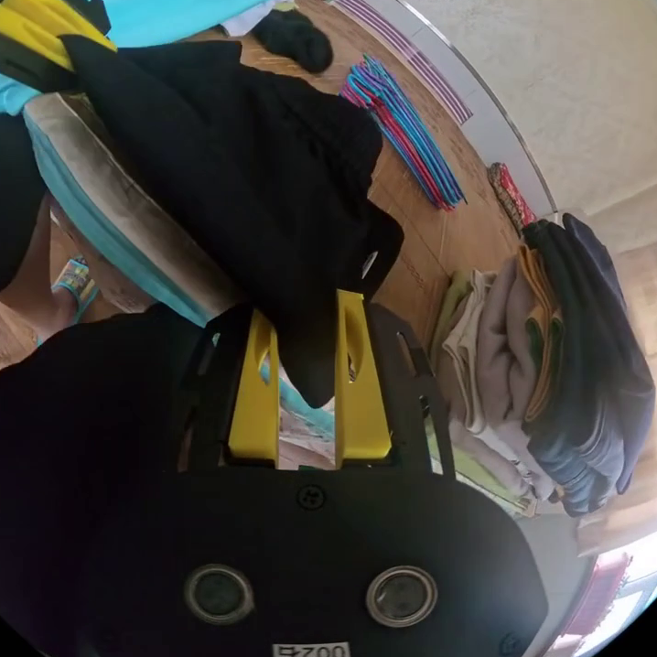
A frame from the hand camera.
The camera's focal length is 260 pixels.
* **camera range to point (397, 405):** 7.5cm
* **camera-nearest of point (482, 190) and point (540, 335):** Point (540, 335)
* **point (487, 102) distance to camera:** 116.3cm
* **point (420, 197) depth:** 48.8cm
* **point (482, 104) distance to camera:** 119.2cm
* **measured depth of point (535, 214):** 157.8cm
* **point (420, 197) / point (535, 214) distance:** 195.5cm
